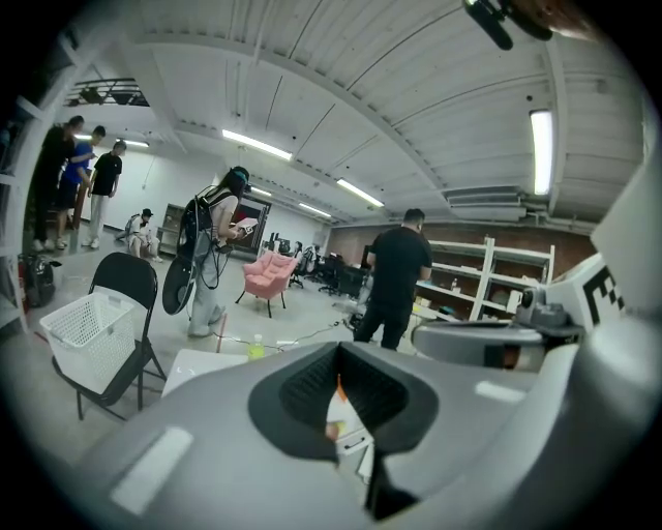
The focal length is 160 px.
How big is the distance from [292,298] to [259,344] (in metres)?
2.633

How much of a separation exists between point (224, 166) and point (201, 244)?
4.323 meters

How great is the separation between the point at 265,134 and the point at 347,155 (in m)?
1.545

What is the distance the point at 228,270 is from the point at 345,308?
3.069 metres

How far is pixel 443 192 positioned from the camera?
2399 mm

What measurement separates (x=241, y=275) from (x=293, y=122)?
3.385 m

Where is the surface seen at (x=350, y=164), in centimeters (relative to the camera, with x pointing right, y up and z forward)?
(26.6, 196.2, 270.7)

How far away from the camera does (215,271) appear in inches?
42.77

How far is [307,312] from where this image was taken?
2608 mm

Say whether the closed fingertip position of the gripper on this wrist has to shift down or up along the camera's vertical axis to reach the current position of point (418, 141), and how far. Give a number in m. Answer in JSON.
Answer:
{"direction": "up", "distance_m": 1.763}

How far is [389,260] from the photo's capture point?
1.253 metres

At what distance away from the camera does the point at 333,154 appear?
253.9 cm

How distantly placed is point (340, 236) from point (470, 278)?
468.8cm

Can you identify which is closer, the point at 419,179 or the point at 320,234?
the point at 419,179

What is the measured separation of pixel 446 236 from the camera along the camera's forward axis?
3055 millimetres

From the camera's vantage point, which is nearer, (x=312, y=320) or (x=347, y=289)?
(x=312, y=320)

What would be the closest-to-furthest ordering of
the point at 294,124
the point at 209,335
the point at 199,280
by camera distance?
the point at 199,280 → the point at 209,335 → the point at 294,124

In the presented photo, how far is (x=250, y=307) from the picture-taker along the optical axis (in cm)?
208.4

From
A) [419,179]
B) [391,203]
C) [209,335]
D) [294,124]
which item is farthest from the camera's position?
[391,203]

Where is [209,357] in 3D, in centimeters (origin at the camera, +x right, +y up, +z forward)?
(-58.2, -42.4, 53.5)

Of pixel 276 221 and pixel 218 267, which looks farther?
pixel 276 221

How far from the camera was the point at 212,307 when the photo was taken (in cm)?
116.9

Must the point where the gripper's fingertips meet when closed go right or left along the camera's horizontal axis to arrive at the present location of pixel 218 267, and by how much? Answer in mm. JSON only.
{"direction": "left", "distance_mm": 973}

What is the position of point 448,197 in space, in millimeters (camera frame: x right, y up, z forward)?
(2069, 1260, 2388)

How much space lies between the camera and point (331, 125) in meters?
1.832

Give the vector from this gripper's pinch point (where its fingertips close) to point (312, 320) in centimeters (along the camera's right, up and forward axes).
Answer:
(-37.3, -80.8, 223.2)

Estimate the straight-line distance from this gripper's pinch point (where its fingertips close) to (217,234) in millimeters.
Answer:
1353
